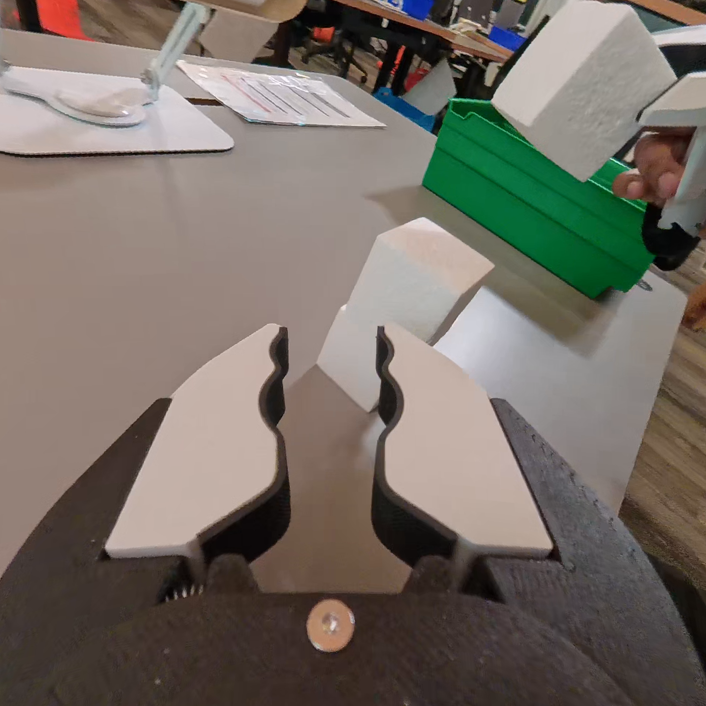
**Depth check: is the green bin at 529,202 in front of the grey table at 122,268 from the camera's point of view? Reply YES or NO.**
NO

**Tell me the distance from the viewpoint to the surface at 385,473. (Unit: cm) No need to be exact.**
~7 cm

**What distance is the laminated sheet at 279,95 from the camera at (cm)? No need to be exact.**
~61 cm

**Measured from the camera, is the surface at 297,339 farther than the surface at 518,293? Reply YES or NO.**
NO

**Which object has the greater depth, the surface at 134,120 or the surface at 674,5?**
the surface at 674,5

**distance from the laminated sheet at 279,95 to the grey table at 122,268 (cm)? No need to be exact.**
~49 cm

